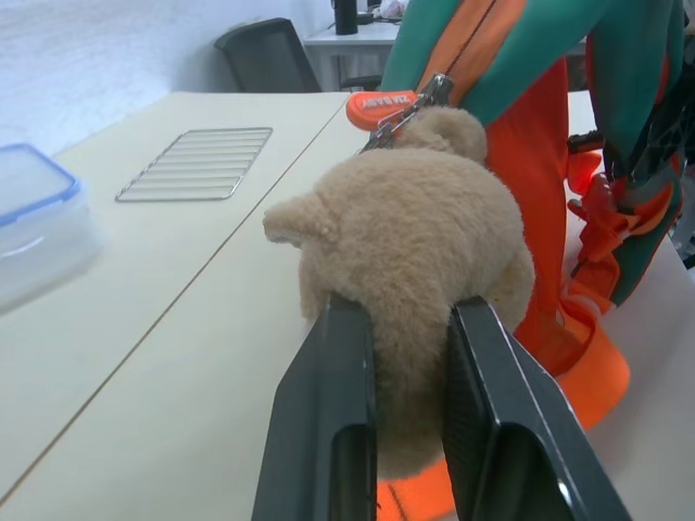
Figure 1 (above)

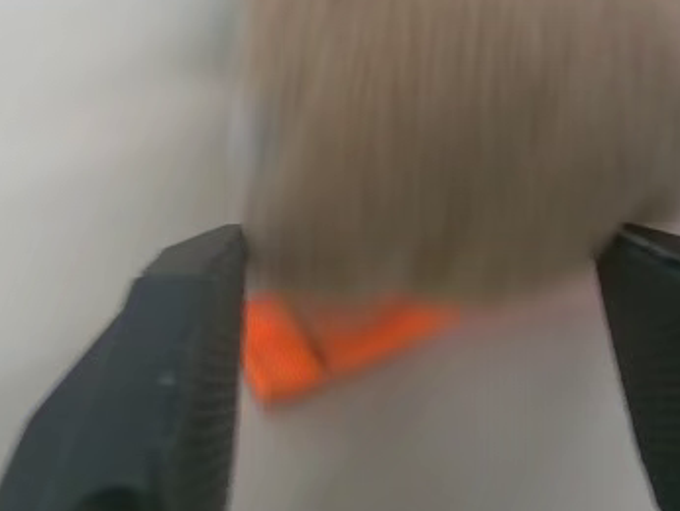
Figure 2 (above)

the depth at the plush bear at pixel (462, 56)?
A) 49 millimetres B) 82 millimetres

B) 82 millimetres

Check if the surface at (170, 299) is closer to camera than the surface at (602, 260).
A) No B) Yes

B) Yes

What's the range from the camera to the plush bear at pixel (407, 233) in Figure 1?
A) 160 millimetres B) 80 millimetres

B) 80 millimetres

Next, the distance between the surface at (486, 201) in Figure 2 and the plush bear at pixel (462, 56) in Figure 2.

17 millimetres

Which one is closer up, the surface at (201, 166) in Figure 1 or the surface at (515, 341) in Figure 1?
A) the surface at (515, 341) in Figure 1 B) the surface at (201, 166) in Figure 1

A) the surface at (515, 341) in Figure 1

